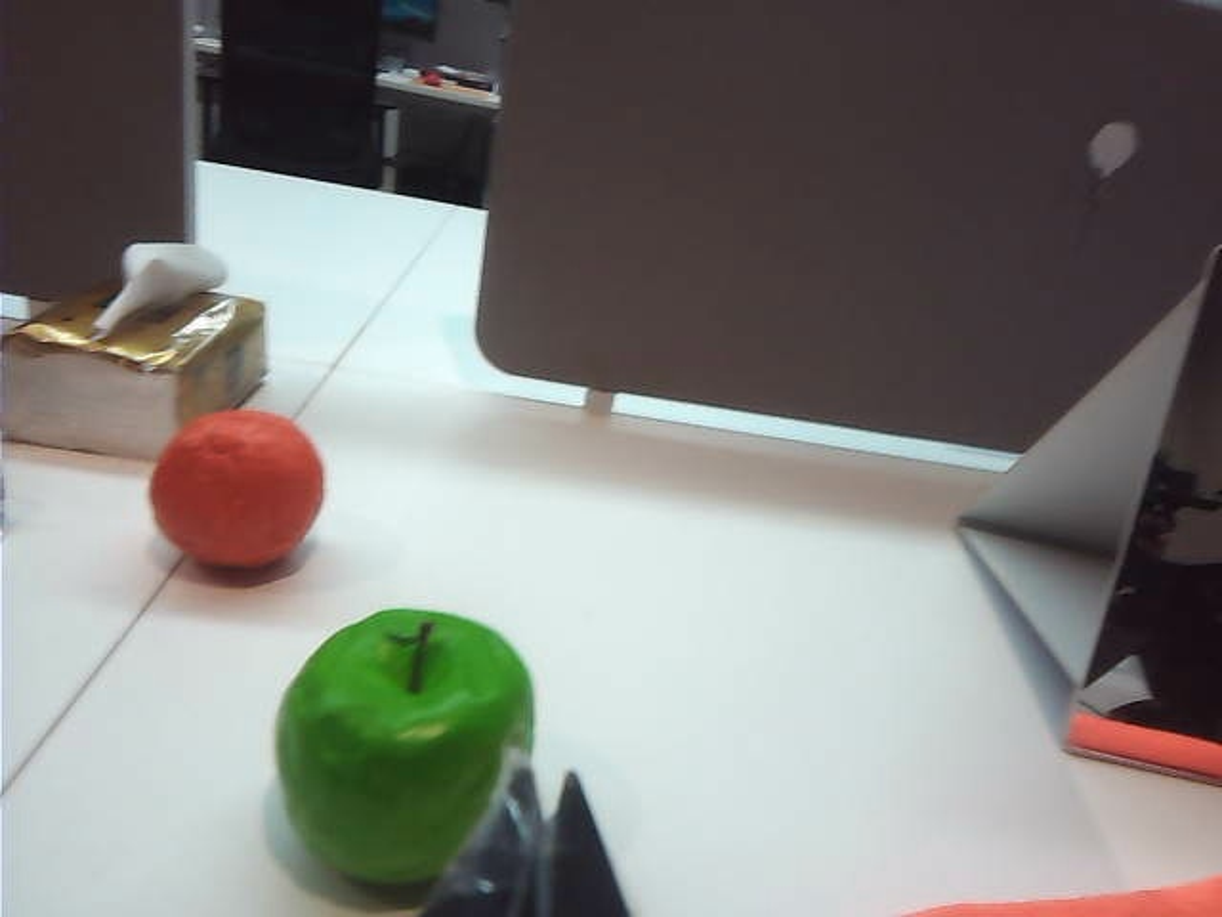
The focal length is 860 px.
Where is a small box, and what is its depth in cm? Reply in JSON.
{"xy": [111, 396], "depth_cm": 46.6}
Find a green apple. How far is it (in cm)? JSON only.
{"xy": [405, 711], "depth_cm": 25.1}
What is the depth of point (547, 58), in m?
0.553
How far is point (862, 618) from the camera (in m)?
0.473
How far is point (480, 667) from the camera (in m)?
0.273
